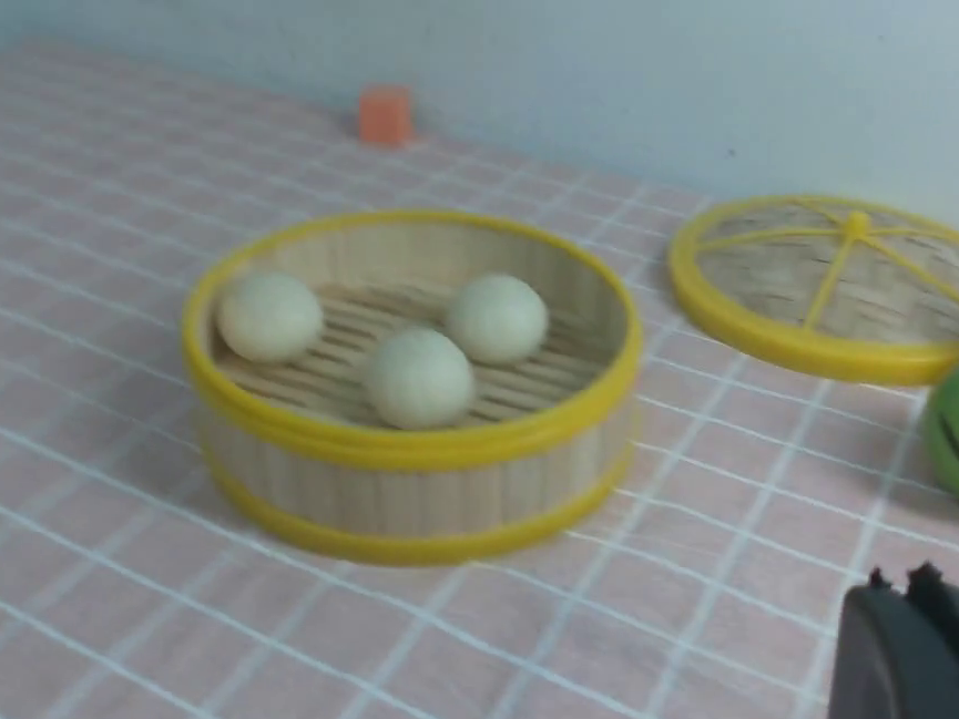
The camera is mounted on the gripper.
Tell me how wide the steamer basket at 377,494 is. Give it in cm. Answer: 19.6
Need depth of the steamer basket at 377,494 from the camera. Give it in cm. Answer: 42.6
